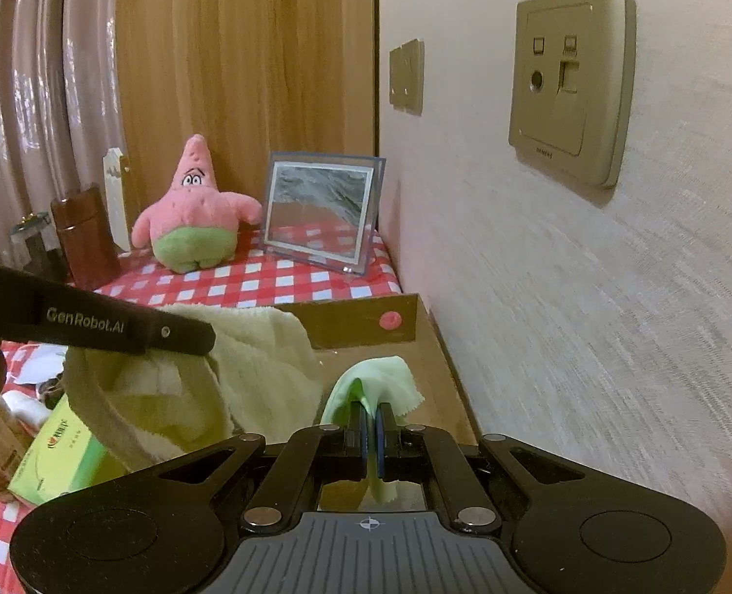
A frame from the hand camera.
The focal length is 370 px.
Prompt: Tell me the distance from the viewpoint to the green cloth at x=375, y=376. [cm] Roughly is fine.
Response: 14 centimetres

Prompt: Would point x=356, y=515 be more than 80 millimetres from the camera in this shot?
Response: no

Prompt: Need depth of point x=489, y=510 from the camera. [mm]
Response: 58 millimetres

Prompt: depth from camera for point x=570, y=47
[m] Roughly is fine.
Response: 0.11 metres

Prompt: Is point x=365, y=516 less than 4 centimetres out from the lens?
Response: no

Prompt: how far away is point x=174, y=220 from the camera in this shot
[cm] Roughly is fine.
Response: 53 centimetres

